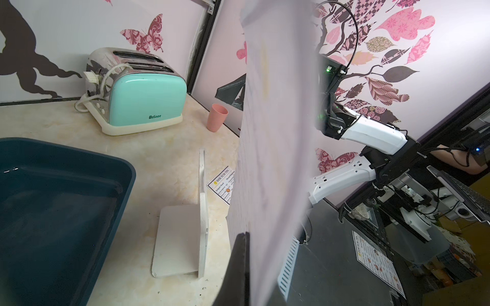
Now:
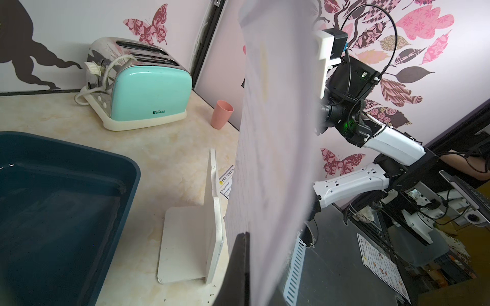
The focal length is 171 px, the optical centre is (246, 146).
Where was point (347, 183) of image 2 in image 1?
[334, 178]
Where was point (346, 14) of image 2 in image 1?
[333, 18]
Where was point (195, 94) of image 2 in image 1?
[191, 98]
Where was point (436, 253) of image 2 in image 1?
[436, 250]
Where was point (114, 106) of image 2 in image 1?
[112, 112]
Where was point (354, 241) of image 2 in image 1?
[349, 238]
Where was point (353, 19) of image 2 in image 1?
[339, 23]
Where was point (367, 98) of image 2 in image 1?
[357, 98]
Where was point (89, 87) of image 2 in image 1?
[89, 95]
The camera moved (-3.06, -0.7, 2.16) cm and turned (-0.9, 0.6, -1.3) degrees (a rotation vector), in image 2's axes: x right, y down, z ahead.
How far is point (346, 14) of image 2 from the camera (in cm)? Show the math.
In image 1: (333, 18)
Lens distortion: small, but non-square pixels can throw off triangulation
Depth ≈ 61.3 cm
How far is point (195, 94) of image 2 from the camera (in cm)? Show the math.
In image 1: (191, 98)
Lens distortion: small
Corrected for the turn = (191, 98) rotated by (0.9, -0.6, 1.3) degrees = (190, 94)
Parallax in x = 190 − 195 = -5 px, too small to triangulate
Depth ≈ 88.8 cm
